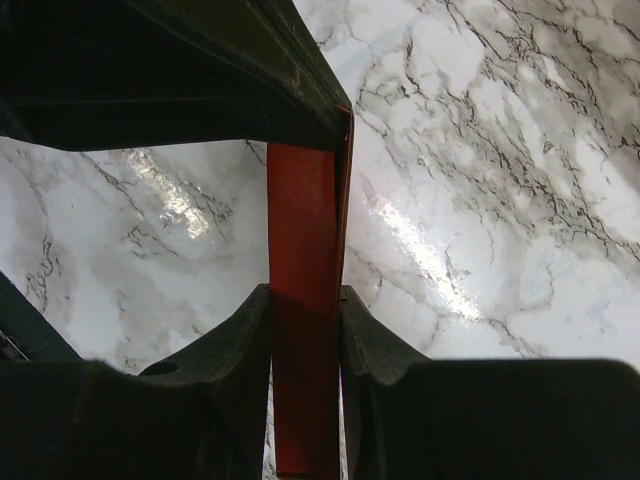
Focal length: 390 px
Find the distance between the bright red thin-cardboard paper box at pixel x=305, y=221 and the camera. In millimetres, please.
124
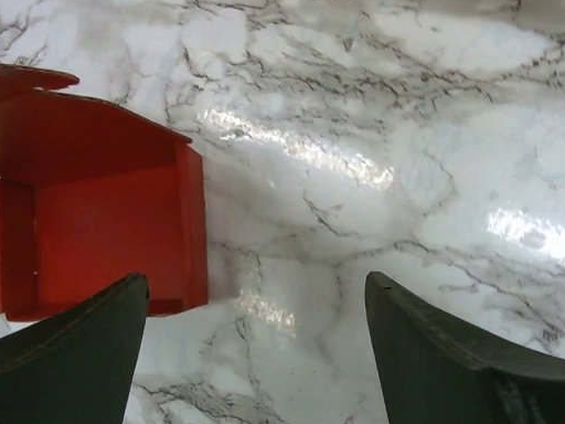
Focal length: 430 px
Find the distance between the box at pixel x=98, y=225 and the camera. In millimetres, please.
255
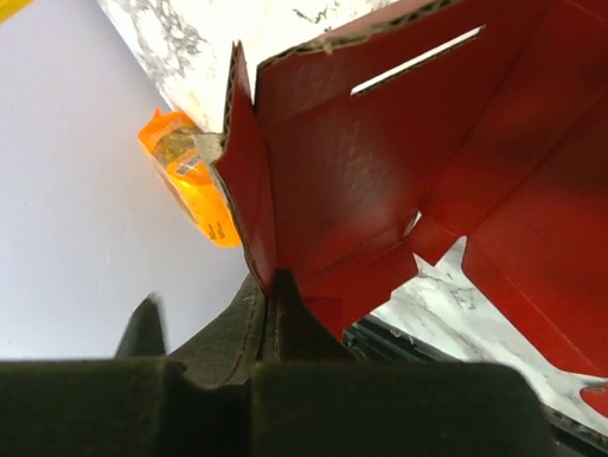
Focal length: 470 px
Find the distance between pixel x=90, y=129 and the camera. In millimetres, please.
691
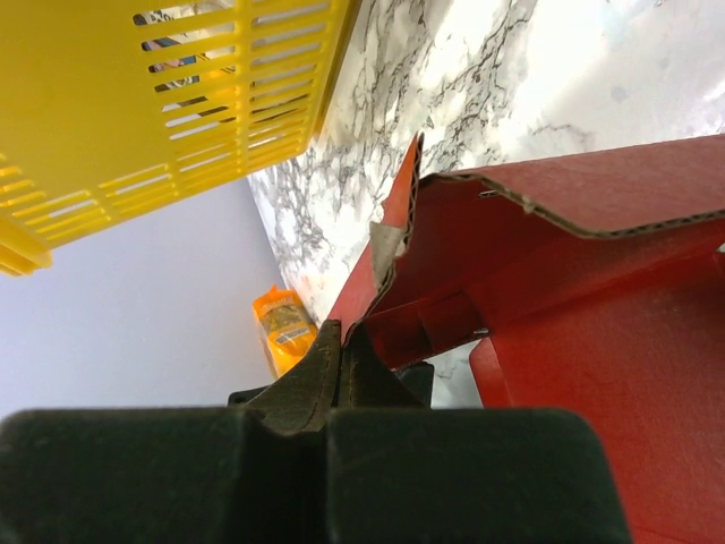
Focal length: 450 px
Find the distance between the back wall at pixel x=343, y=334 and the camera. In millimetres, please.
128
